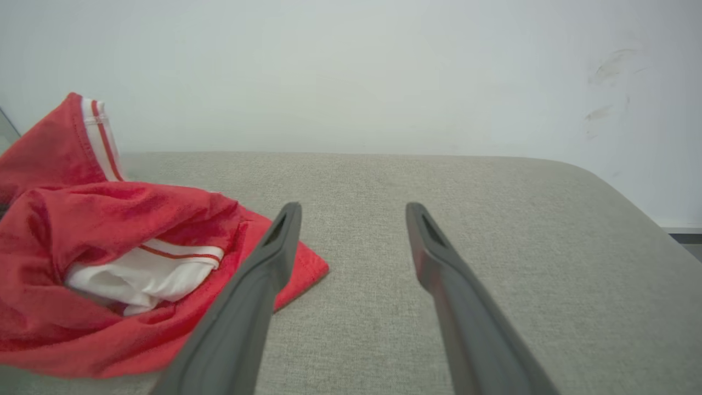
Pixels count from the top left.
Input: Can you tell how far the point at (x=329, y=260) is from the camera? (Unit: millimetres)
Output: 246 mm
Input: Who's closer to the camera, the point at (x=248, y=93) or the point at (x=555, y=351)?
Output: the point at (x=555, y=351)
Input: Which one is deeper in the image, the point at (x=535, y=263) or the point at (x=424, y=338)?
Output: the point at (x=535, y=263)
Input: Let me know whether the point at (x=106, y=294) is farther from the camera than 300 mm.
Output: no
Input: How far is the point at (x=329, y=260) from the point at (x=555, y=351)? (Unit: millimetres)
Output: 184 mm
